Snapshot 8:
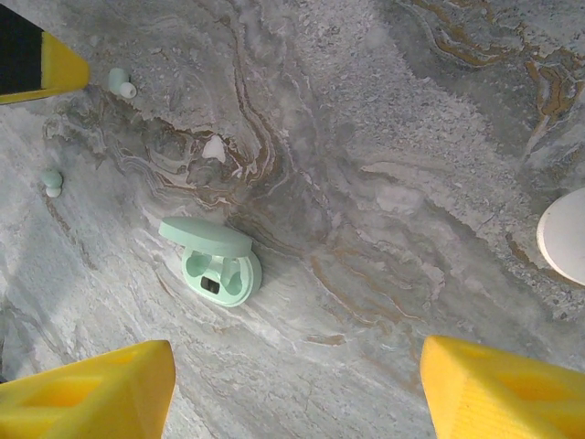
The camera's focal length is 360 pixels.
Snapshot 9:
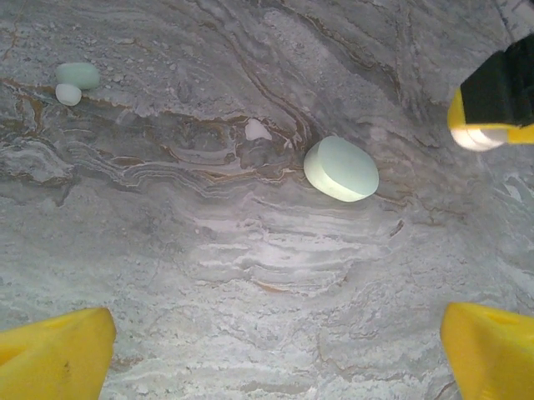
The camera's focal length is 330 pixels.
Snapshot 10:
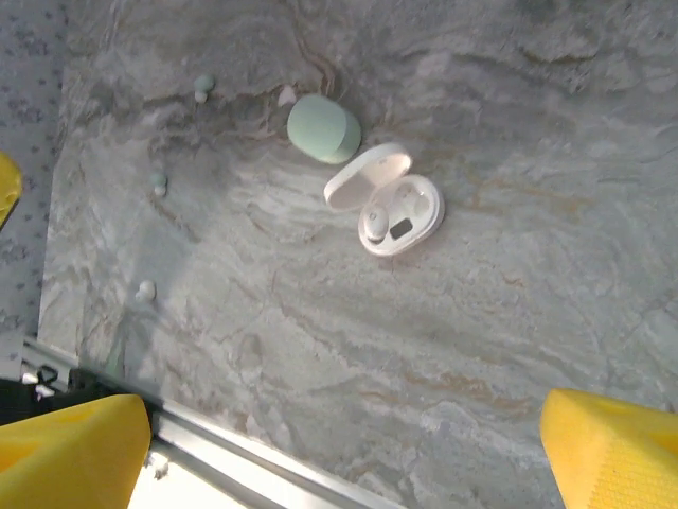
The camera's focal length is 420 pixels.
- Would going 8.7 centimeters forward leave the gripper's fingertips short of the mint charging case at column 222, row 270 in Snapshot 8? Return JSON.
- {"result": true}
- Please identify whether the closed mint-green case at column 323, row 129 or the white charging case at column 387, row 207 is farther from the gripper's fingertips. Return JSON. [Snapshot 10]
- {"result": "closed mint-green case"}
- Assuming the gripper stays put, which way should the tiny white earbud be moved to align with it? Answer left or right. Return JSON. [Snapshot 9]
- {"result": "right"}
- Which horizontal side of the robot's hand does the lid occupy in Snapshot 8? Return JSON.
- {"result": "left"}
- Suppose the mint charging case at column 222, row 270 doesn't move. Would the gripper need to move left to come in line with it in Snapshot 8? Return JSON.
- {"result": true}
